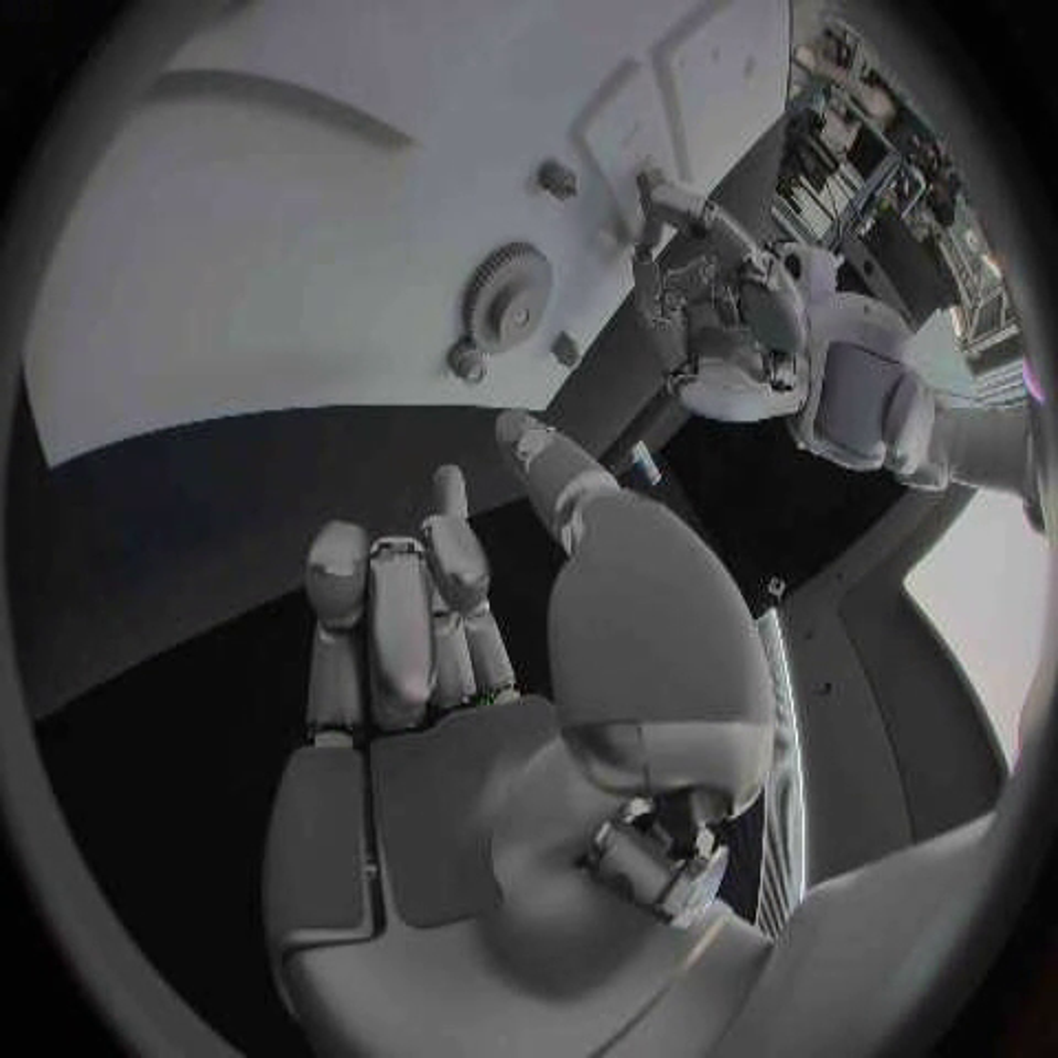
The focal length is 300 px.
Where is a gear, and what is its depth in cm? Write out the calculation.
Position in the image: (505, 303)
Edge pixels: (489, 351), (524, 244)
Size in the image = sqrt((524 - 489)^2 + (351 - 244)^2) = 113 px
Real size ≈ 5.4 cm
Depth = focal length * real size / size in the image = 300 * 5.4 / 113 = 14.3 cm
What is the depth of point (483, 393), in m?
0.219
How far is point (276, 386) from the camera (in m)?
0.097
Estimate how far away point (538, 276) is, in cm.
15.1
